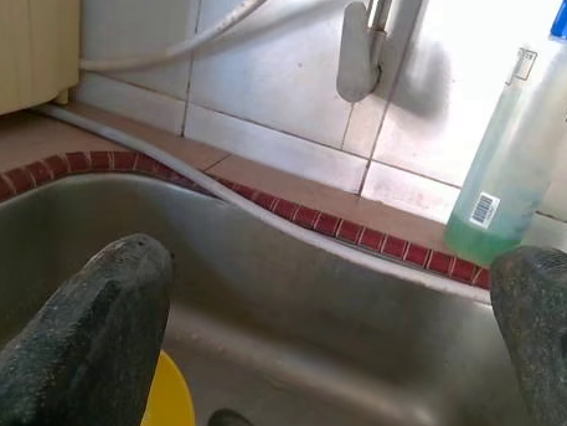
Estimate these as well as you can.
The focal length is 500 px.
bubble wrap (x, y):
not in the image
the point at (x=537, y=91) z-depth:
351 mm
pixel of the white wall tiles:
(x=259, y=54)
